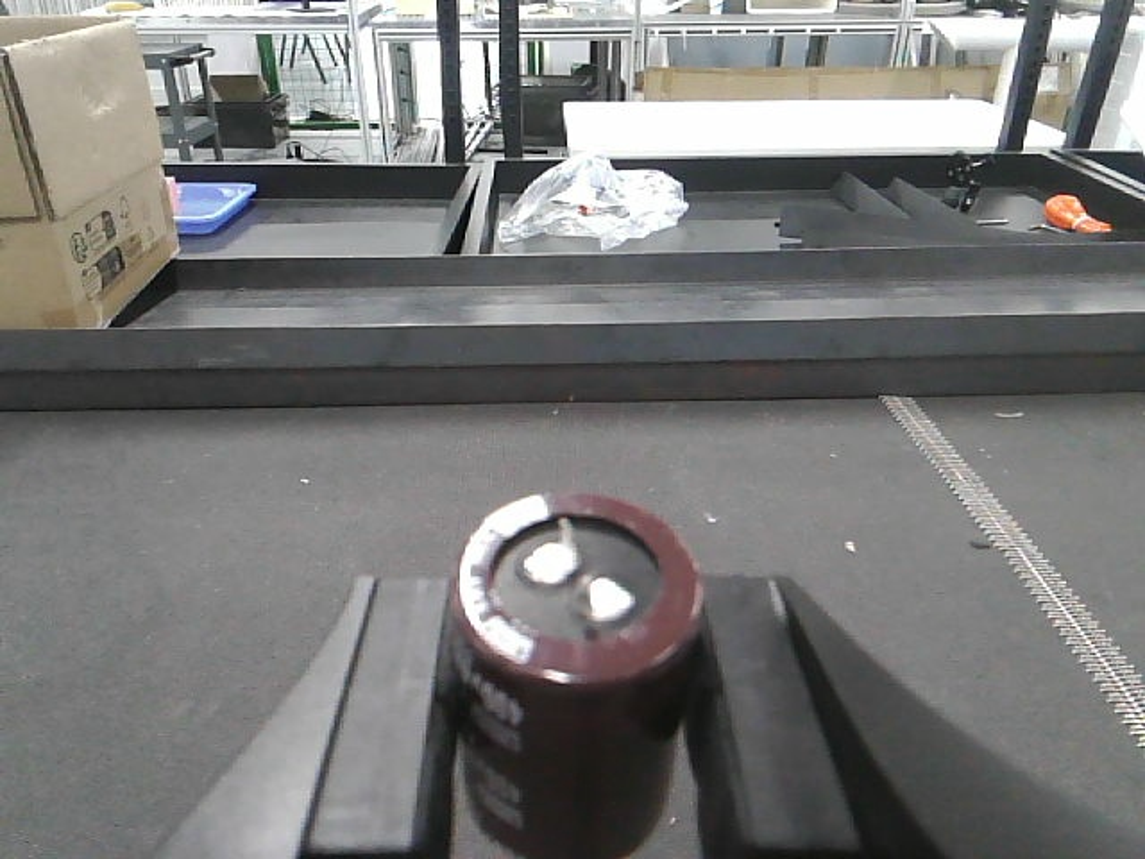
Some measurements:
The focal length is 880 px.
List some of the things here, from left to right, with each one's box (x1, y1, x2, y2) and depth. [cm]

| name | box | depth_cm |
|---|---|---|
| cardboard box | [0, 16, 177, 327] | 79.3 |
| blue plastic tray | [175, 183, 256, 234] | 159.1 |
| clear plastic bag | [497, 154, 687, 251] | 147.7 |
| orange tool | [1045, 195, 1113, 233] | 147.7 |

